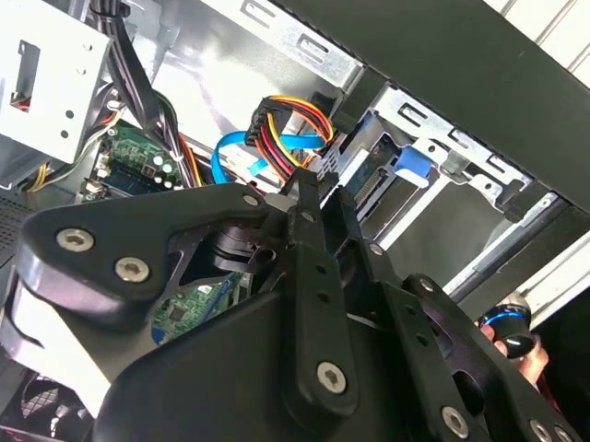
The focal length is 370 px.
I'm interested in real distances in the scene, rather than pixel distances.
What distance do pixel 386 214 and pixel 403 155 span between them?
0.114ft

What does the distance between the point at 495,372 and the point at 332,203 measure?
0.273ft

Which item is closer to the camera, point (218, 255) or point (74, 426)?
point (218, 255)

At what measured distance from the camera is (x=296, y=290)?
0.261ft

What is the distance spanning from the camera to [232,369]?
0.063 metres

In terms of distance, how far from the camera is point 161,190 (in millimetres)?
328

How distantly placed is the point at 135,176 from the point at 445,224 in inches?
10.16

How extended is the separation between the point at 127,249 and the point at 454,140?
13.2 centimetres

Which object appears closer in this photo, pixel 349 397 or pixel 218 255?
pixel 349 397

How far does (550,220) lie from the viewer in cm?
16.7

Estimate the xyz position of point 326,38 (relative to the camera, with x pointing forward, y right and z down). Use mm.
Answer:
(129, 12, -64)

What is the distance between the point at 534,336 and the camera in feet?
1.351

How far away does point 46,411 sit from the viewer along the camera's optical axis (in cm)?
32.8

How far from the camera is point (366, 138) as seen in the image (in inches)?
7.28

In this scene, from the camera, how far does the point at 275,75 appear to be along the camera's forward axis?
11.74 inches

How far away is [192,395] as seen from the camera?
0.057m

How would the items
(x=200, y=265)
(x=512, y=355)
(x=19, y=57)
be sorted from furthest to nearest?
1. (x=512, y=355)
2. (x=19, y=57)
3. (x=200, y=265)

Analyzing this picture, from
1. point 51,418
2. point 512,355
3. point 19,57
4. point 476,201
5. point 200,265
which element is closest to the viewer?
point 200,265

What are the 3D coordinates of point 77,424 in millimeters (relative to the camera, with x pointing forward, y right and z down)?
(330, -196, 187)

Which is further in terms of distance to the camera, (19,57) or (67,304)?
(19,57)

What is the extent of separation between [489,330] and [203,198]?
0.415 meters

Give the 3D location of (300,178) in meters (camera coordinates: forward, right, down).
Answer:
(0.145, 0.003, -0.016)

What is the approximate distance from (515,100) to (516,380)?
0.102m
